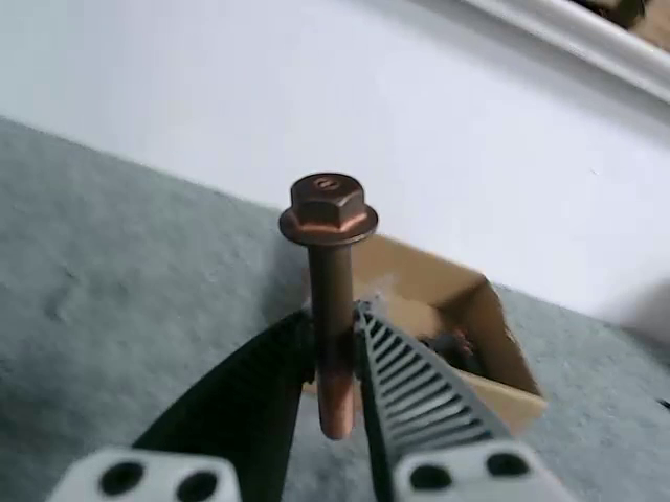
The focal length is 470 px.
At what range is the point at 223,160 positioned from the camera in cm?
44.4

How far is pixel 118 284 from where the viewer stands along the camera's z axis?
308mm

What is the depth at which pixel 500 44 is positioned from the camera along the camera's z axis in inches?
16.11

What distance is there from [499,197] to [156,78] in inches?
13.62

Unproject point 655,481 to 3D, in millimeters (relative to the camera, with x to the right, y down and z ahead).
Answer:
(260, 188, 380)

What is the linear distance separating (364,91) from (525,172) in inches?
7.29

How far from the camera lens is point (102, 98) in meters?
0.406

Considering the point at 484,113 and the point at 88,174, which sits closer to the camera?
the point at 88,174

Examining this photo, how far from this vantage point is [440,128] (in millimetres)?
447

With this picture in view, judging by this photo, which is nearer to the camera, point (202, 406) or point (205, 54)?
point (202, 406)

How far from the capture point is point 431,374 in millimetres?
102

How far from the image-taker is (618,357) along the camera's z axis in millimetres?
559

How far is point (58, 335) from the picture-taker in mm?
255

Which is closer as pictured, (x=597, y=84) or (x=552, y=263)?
(x=597, y=84)

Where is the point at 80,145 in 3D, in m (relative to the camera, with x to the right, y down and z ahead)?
(-0.228, -0.094, 0.424)

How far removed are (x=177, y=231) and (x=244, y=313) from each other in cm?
10.2

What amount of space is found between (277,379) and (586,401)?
434mm
